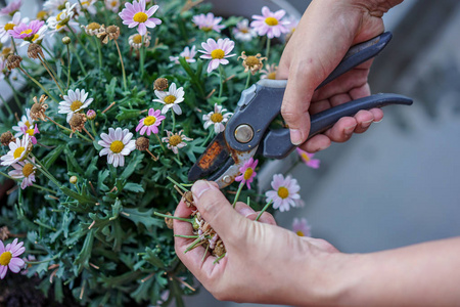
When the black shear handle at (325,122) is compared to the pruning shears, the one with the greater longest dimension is the pruning shears.
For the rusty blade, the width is 18 mm.
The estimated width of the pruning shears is 61 mm.
